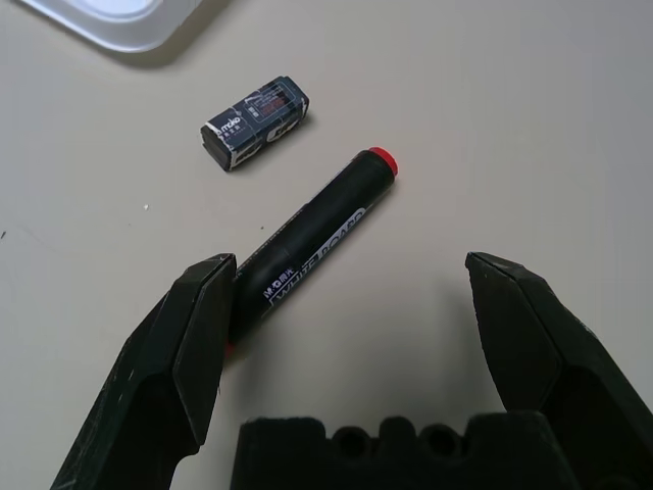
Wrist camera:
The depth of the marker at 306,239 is 14.3 cm.
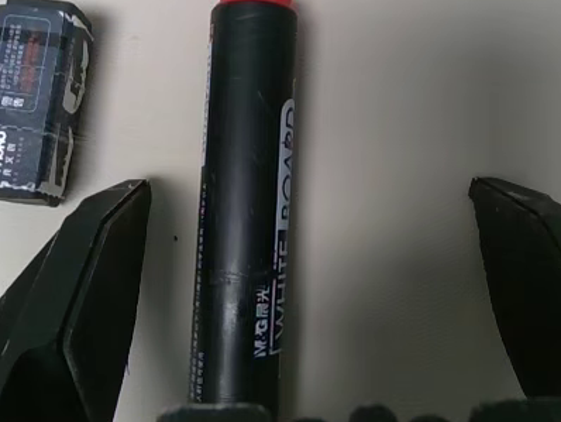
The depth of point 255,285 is 10.9 cm.
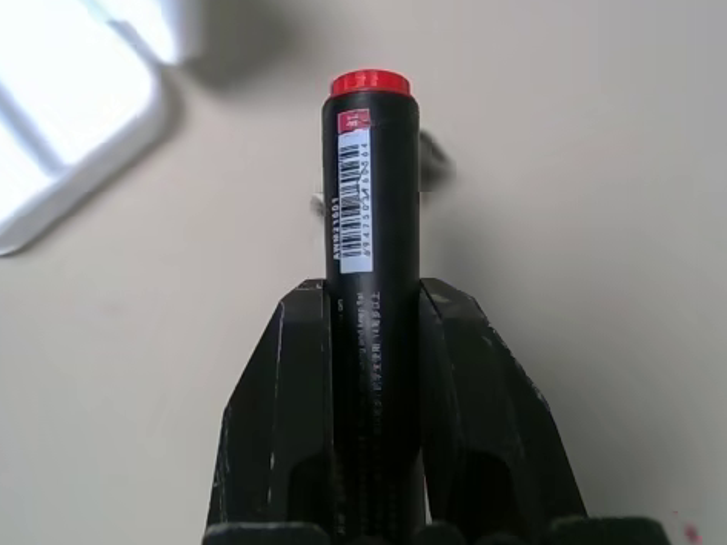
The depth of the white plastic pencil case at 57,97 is 19.8 cm.
